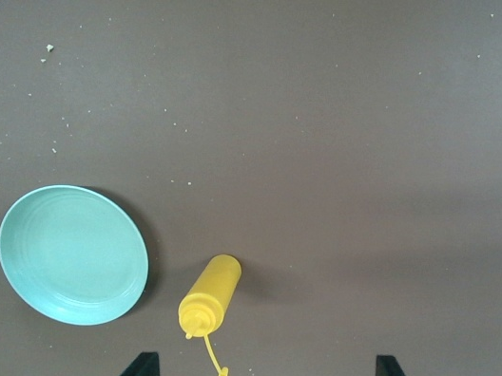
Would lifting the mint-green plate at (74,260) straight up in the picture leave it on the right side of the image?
no

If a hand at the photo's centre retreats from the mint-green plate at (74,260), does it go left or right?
right

